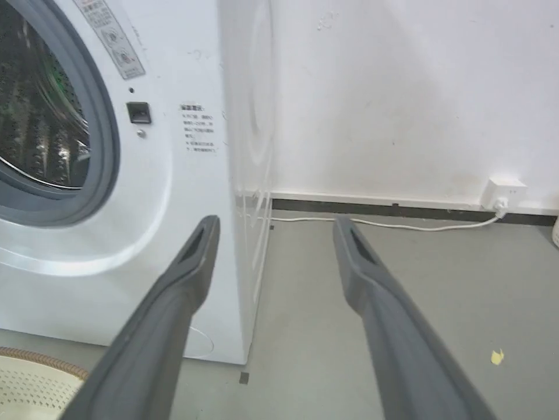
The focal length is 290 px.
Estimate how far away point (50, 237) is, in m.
0.41
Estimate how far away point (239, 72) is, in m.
0.30
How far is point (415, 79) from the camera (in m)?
0.69
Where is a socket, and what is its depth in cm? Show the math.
Pixel: (506, 188)
Edge pixels: (483, 193), (524, 195)
Size in the image = √((524 − 483)² + (195 − 193)²) = 41 px
Actual size ≈ 11.4 cm
Depth = focal length × actual size ÷ size in the image = 290 × 11.4 ÷ 41 = 80.6 cm
